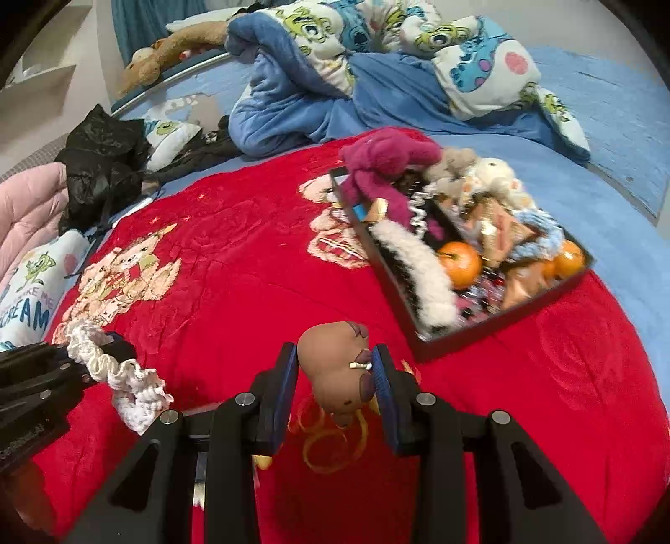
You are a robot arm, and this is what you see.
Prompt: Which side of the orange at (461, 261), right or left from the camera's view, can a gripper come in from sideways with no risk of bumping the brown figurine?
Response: right

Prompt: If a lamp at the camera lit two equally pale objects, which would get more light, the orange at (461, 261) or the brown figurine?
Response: the brown figurine

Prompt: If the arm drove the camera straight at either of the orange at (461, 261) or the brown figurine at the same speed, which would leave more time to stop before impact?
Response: the orange

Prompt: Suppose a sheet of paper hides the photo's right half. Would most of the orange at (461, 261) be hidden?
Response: yes

